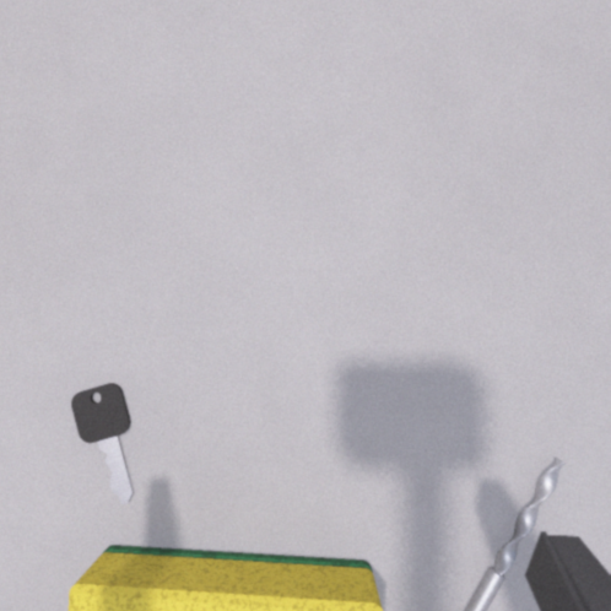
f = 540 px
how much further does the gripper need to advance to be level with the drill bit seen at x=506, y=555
5.0 cm
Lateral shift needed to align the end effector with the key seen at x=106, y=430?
Left by 5.8 cm
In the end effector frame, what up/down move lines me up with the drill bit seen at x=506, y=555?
Down by 7.3 cm
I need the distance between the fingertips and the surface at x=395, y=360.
10.5 cm
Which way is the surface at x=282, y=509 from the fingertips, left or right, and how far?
Right by 0.7 cm
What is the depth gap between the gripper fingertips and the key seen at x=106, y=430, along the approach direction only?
8.1 cm
